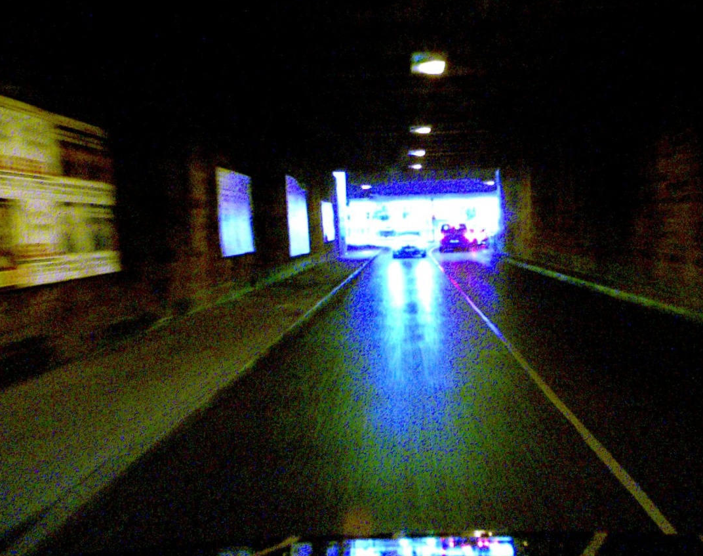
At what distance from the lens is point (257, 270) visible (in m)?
14.7

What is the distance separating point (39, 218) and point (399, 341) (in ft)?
16.0

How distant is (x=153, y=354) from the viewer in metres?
7.86

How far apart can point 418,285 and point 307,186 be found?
7.52 meters

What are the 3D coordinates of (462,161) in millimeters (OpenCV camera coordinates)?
(5233, -5454, 27299)

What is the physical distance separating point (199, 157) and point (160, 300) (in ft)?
10.5

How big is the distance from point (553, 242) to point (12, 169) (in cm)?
1721

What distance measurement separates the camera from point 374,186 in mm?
39402

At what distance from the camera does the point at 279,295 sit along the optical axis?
46.5 ft

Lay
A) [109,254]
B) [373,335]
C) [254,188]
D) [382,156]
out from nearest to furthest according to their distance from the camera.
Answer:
[109,254], [373,335], [254,188], [382,156]

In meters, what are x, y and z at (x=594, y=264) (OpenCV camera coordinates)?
(6.44, -0.35, 15.32)

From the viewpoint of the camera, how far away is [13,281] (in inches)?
231

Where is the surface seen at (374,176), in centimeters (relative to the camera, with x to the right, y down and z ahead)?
(150, -654, 3808)

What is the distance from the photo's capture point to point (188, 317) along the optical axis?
10.3 m

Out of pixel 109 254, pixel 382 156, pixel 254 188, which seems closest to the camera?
pixel 109 254

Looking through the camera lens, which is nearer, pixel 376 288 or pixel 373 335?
pixel 373 335

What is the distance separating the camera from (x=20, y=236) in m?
6.02

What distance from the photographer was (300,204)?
2055cm

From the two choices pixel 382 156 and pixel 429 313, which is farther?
pixel 382 156

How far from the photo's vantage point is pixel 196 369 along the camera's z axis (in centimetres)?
706

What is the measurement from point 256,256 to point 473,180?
1091 inches

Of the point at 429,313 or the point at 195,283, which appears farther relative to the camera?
the point at 429,313

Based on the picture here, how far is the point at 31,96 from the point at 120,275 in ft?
8.20
